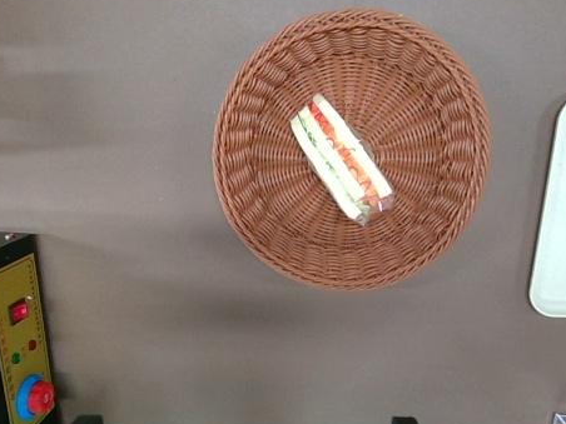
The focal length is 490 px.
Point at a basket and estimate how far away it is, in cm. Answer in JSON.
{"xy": [261, 200], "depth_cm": 57.9}
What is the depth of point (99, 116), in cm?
58.0
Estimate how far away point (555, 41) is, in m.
0.516
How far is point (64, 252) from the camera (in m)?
0.637
